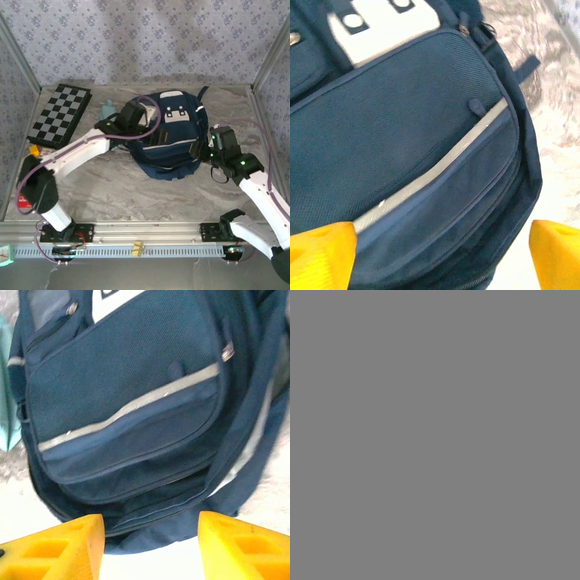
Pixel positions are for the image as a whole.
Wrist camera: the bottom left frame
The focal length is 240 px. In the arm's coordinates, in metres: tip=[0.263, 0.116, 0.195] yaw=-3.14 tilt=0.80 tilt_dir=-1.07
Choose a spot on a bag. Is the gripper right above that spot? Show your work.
Bag: pixel (136, 398)
Where the gripper would land: (219, 505)
Gap right in the image: about -0.064 m
Gap up in the image: about 0.103 m
Image right, in the arm's axes = (cos(yaw), sin(yaw)) = (cos(-3.14), sin(-3.14)) = (-1.000, -0.002)
Image up, in the arm's axes = (-sin(yaw), cos(yaw)) = (0.002, -1.000)
Move = gap right * image right + gap up * image up = -0.064 * (-1.000, -0.002) + 0.103 * (0.002, -1.000) = (0.064, -0.103) m
Goal = tip + move = (0.263, 0.116) + (0.064, -0.103) = (0.327, 0.013) m
Length of the move = sqrt(0.064^2 + (-0.103)^2) = 0.121 m
Lined up (within 0.02 m)? 0.121 >= 0.02, so no
